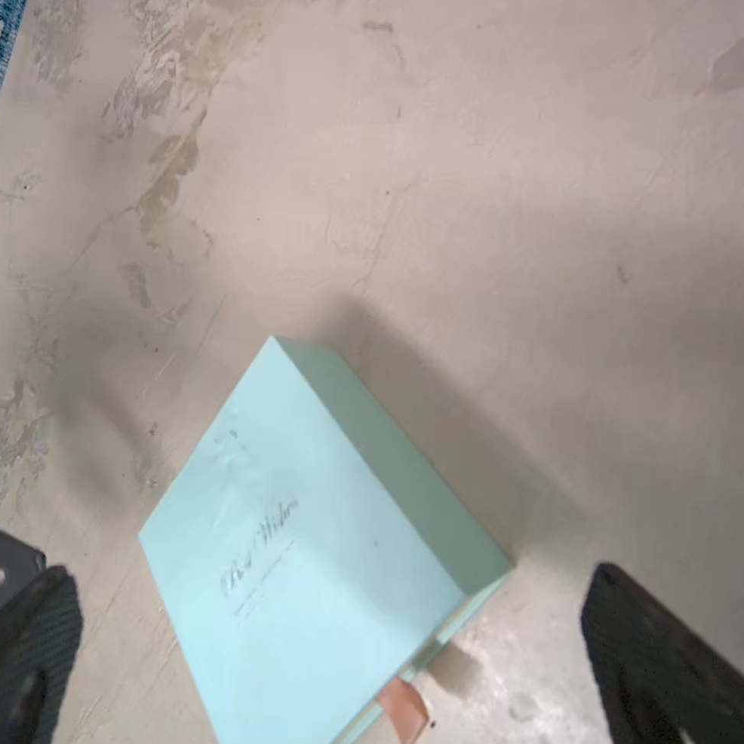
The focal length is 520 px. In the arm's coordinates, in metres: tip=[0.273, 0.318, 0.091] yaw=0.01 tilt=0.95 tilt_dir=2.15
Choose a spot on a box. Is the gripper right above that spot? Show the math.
Box: pixel (319, 553)
Spot straight below the gripper: (434, 572)
Error right in the picture ≈ -0.035 m
Error up in the picture ≈ 0.001 m
Picture right, in the arm's axes = (cos(yaw), sin(yaw)) = (cos(0.01), sin(0.01)) = (1.000, 0.010)
Picture up, in the arm's axes = (-sin(yaw), cos(yaw)) = (-0.010, 1.000)
Move = error right · picture right + error up · picture up = -0.035 · (1.000, 0.010) + 0.001 · (-0.010, 1.000) = (-0.035, 0.001) m
New position = tip + move = (0.273, 0.318) + (-0.035, 0.001) = (0.238, 0.319) m
Length of the move = √((-0.035)² + 0.001²) = 0.035 m
Lined up (within 0.02 m)? 0.035 ≥ 0.02, so no
